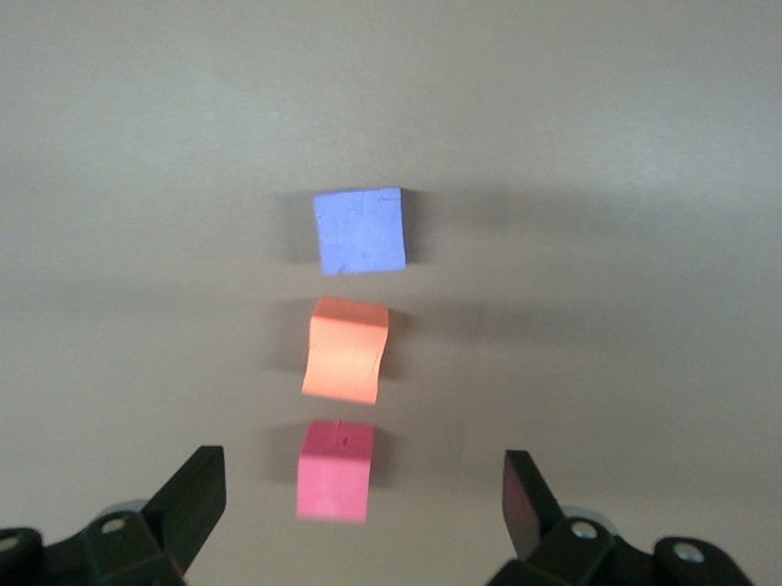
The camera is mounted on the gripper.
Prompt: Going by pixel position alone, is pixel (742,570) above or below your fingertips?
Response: below

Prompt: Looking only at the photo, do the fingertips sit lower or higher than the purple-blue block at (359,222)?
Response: lower

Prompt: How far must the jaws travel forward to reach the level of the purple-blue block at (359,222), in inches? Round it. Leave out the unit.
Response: 7

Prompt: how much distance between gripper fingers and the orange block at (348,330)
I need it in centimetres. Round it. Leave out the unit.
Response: 21

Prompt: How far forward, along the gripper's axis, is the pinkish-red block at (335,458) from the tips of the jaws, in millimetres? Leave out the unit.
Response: 222

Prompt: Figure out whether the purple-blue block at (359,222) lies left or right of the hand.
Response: left

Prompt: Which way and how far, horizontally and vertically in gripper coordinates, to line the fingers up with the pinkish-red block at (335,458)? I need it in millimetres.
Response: left 40 and down 91

